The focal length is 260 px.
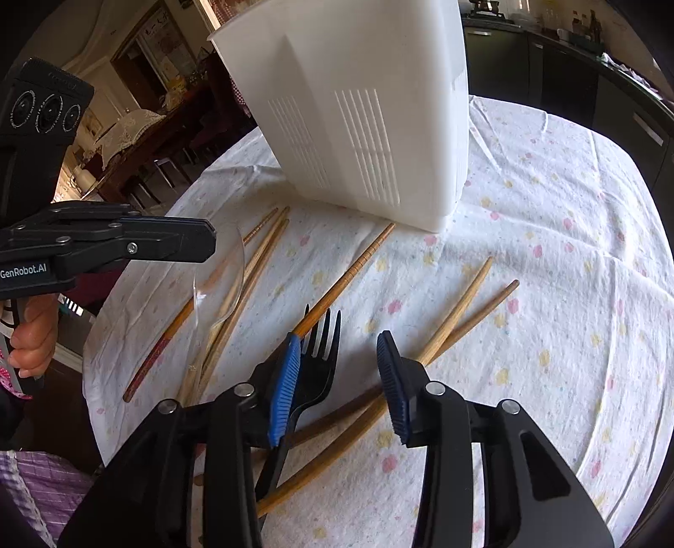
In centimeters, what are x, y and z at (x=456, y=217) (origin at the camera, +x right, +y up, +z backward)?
(8.3, 4.2, -16.1)

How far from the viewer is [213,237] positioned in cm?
11.2

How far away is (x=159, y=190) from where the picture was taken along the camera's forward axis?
238.2 centimetres

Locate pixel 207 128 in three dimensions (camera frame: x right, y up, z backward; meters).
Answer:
(-0.997, 1.170, -1.604)

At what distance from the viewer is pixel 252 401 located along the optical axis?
0.08 meters

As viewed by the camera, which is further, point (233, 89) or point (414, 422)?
point (233, 89)

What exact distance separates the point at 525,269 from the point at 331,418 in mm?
139

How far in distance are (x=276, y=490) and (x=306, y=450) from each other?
2.8 centimetres

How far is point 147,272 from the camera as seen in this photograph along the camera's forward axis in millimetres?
247

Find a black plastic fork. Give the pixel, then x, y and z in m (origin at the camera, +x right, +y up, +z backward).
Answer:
(317, 363), at (-0.009, -0.046, -0.136)

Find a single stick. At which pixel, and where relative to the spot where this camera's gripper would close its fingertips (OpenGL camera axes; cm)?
[350, 274], offset (0.8, 3.9, -3.0)

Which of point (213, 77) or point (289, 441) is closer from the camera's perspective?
point (289, 441)

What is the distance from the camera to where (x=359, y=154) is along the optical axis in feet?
0.45

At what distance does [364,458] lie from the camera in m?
0.10

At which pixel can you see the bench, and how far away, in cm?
[548, 261], 12.1 cm

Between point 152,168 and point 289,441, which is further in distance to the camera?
point 152,168

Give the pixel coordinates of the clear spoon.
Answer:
(219, 278)

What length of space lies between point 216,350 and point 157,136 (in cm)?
187.2

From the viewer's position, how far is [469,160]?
0.620 ft

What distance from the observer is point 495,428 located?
6.0cm

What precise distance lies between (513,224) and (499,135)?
13.4cm
